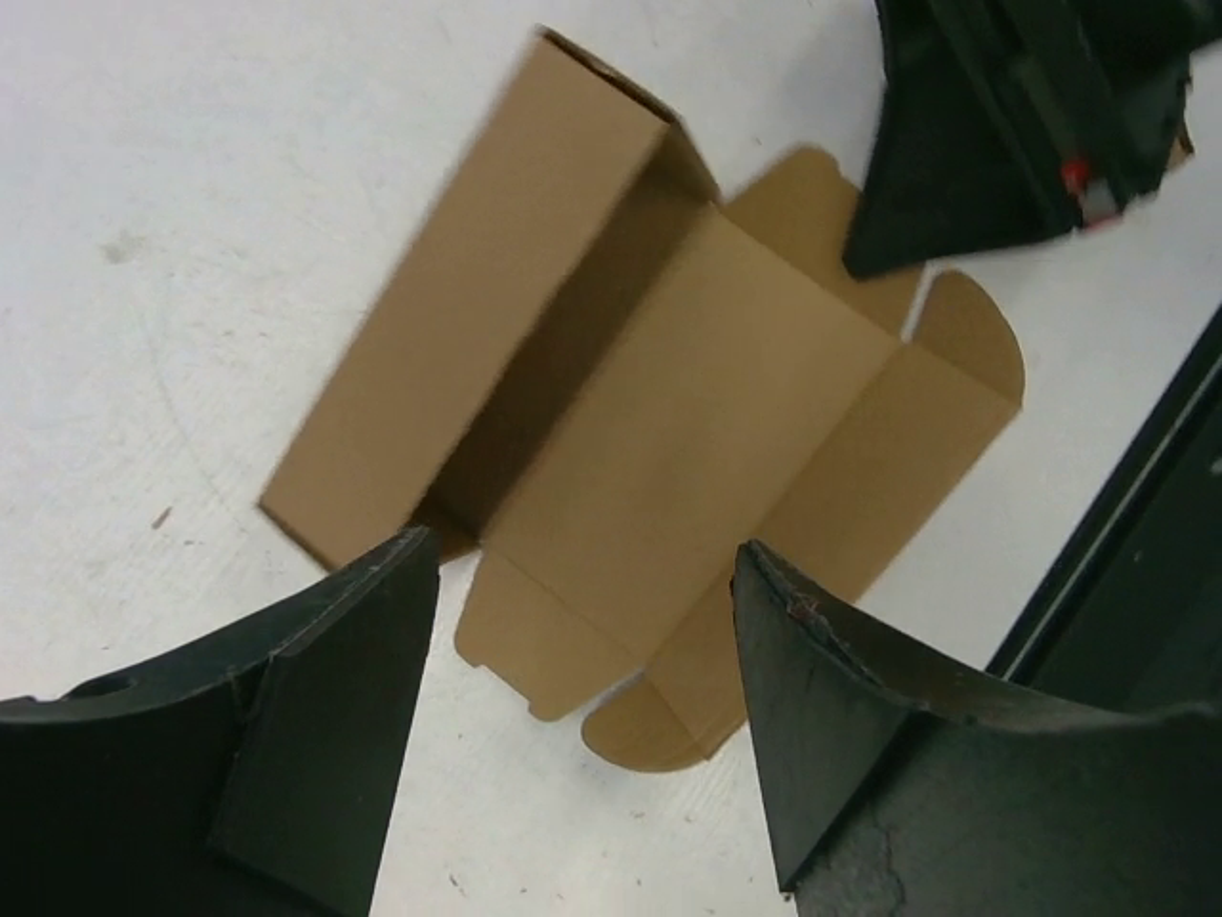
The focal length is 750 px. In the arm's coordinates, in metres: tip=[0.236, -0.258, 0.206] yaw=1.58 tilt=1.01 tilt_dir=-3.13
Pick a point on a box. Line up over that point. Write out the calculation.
Box: pixel (613, 377)
Going straight down, the gripper lands at: (600, 558)
Gap right in the picture ≈ 0.005 m
Gap up in the picture ≈ 0.081 m
Picture right, in the arm's axes = (cos(yaw), sin(yaw)) = (cos(1.58), sin(1.58)) = (-0.009, 1.000)
Picture up, in the arm's axes = (-sin(yaw), cos(yaw)) = (-1.000, -0.009)
Move = gap right × picture right + gap up × picture up = 0.005 × (-0.009, 1.000) + 0.081 × (-1.000, -0.009) = (-0.081, 0.004) m
Goal = tip + move = (0.236, -0.258) + (-0.081, 0.004) = (0.155, -0.254) m
Distance to move = √((-0.081)² + 0.004²) = 0.081 m
Lined up to begin with (within 0.02 m)? 0.081 ≥ 0.02, so no
